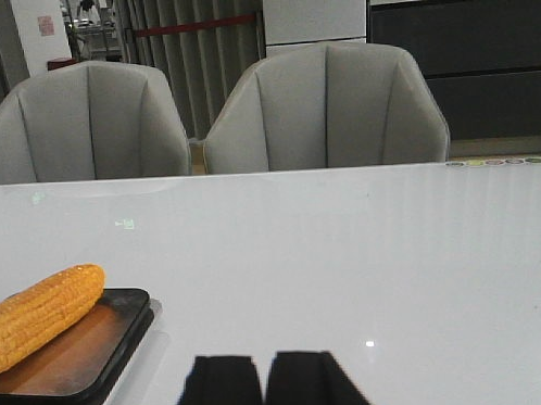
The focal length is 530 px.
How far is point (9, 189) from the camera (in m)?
0.933
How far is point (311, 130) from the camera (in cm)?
112.1
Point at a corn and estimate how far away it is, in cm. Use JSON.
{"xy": [13, 328], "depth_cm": 37.6}
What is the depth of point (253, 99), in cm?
110.5
